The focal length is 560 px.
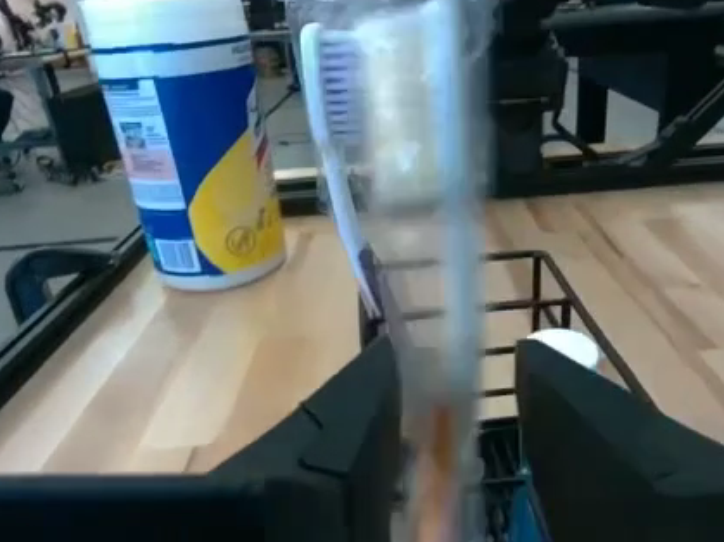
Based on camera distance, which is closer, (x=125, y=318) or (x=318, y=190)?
(x=125, y=318)

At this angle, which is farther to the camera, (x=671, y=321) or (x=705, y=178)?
(x=705, y=178)

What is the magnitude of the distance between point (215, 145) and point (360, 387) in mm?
322

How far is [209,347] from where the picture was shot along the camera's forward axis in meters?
0.355

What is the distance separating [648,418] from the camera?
69 mm

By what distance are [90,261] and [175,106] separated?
16.7cm

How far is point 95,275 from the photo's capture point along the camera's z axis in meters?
0.450

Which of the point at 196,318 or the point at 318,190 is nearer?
the point at 196,318

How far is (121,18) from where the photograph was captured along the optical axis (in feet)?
1.078

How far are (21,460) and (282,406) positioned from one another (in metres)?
0.125

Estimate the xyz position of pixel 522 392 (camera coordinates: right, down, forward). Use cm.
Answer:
(2.8, 2.1, 9.6)

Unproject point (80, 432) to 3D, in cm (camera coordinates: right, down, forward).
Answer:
(-14.1, 8.2, 29.4)

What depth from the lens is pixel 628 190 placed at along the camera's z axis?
518 mm

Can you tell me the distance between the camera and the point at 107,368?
0.347 meters

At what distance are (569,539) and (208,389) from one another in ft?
0.862

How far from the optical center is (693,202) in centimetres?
47.1

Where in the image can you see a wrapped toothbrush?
(406, 171)

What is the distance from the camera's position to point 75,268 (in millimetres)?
449
